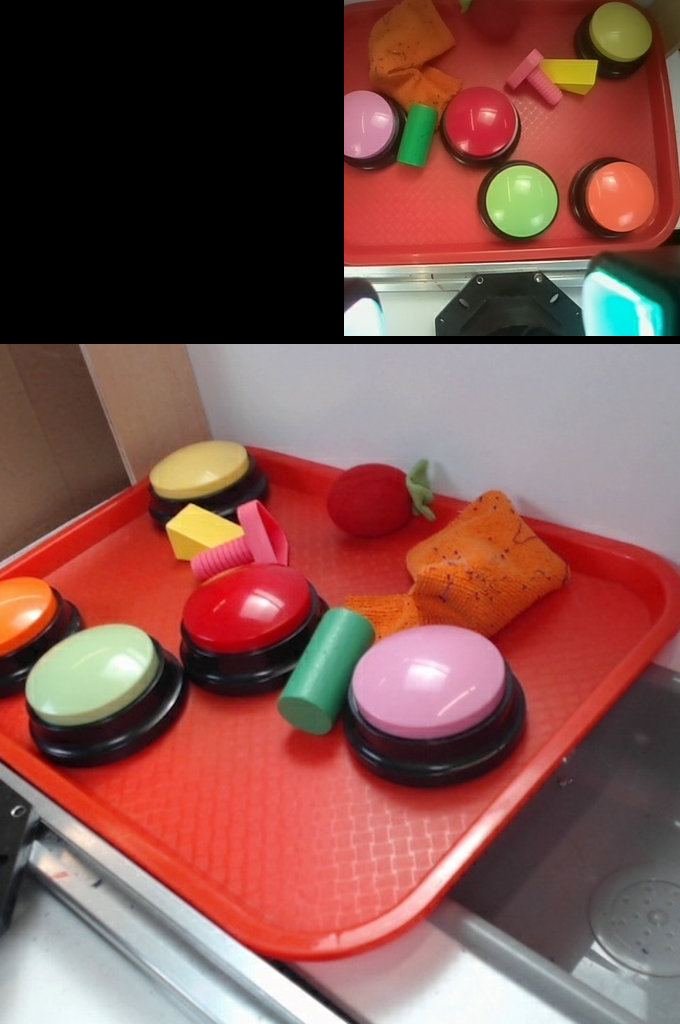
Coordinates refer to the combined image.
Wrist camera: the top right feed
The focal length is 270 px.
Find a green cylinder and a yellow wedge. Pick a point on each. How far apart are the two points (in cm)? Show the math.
Green cylinder: pixel (416, 135), depth ≈ 26.1 cm
Yellow wedge: pixel (571, 75), depth ≈ 28.5 cm
Difference in the image plane ≈ 17.5 cm
Depth difference = 28.5 - 26.1 = 2.4 cm
Distance = √(difference in the image plane² + depth difference²) = √(17.5² + 2.4²) = 17.7 cm
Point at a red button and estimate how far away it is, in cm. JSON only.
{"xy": [481, 124], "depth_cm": 26.2}
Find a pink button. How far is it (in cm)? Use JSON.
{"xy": [362, 127], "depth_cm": 26.3}
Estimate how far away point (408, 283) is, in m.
0.28
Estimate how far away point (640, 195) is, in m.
0.26
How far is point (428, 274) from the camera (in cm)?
28.2
